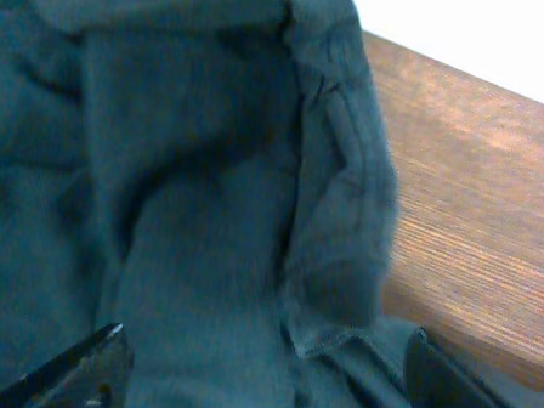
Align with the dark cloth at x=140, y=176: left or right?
left
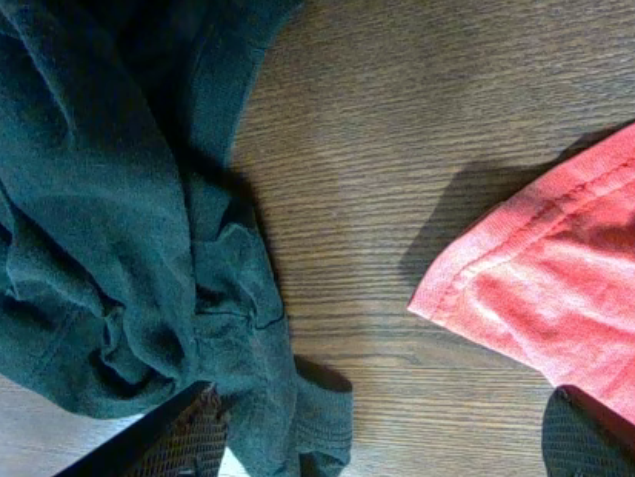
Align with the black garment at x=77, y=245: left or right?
left
